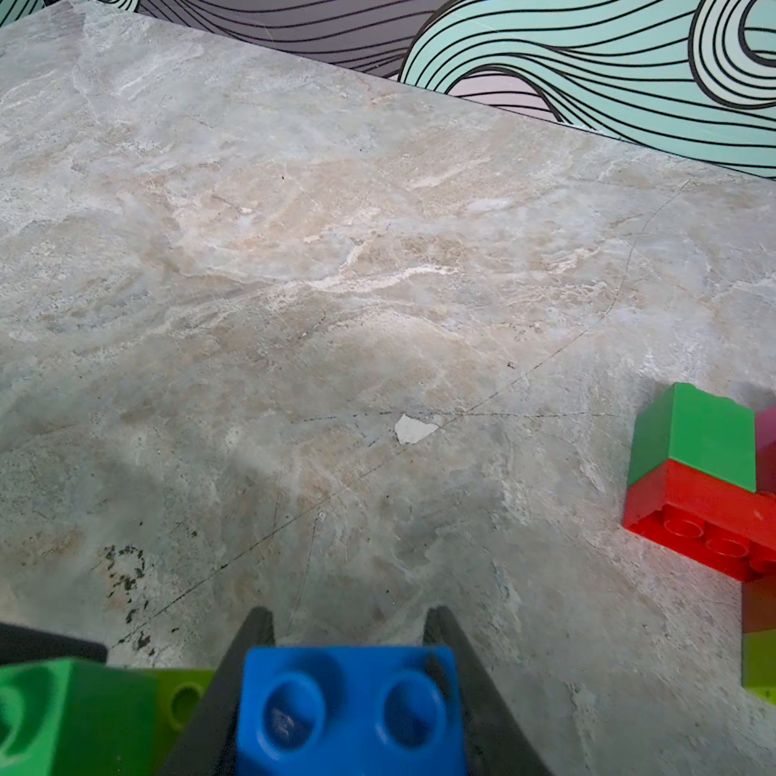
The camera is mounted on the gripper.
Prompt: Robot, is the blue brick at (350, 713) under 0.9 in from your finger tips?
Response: No

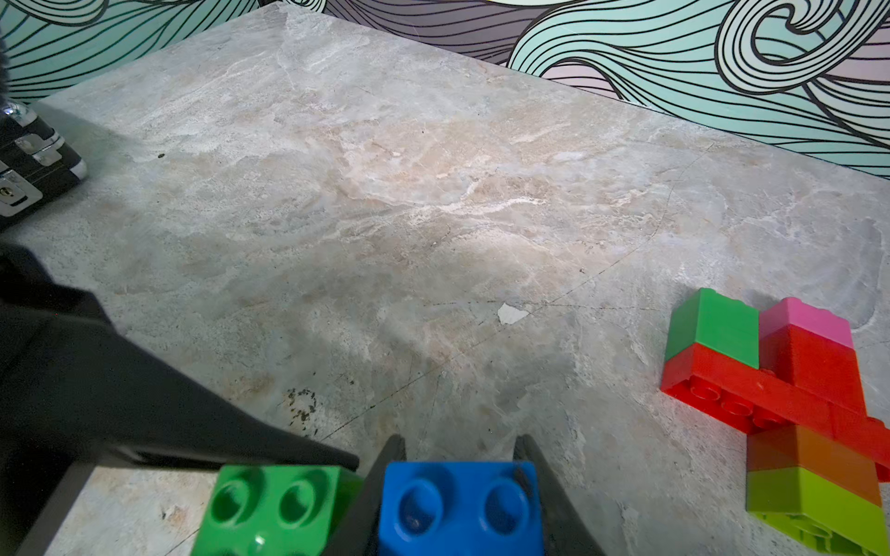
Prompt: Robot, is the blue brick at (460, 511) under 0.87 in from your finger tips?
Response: No

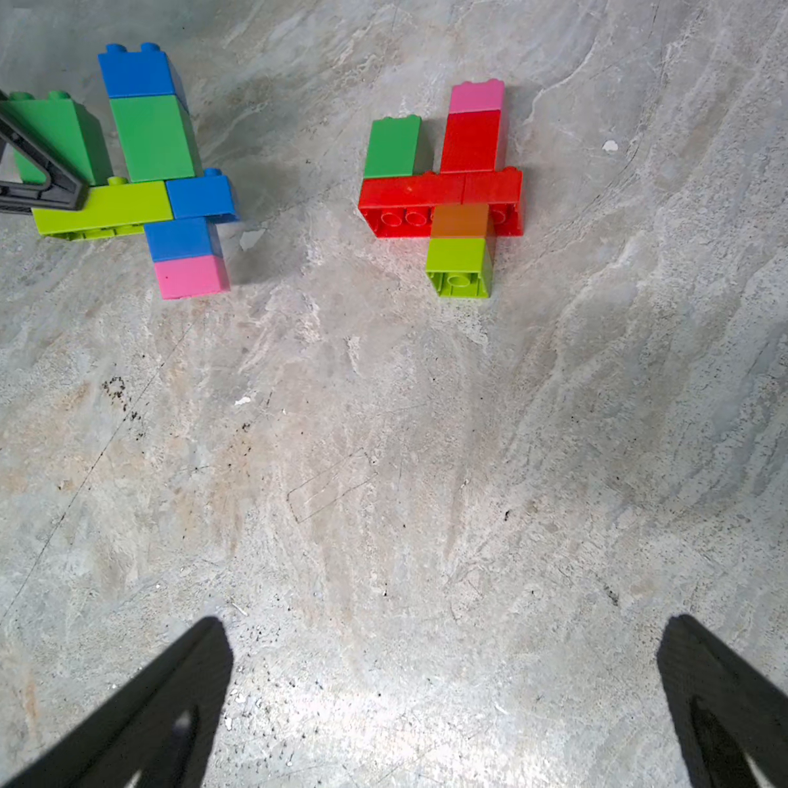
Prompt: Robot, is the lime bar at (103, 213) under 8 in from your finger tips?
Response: No

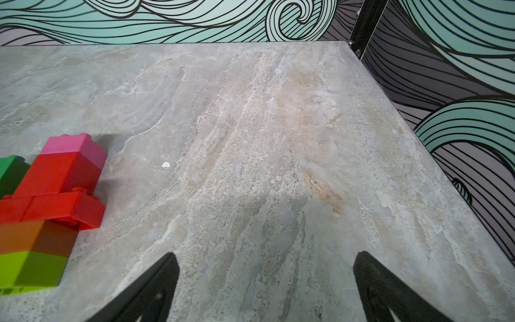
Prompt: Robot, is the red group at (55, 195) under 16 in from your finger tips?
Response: Yes

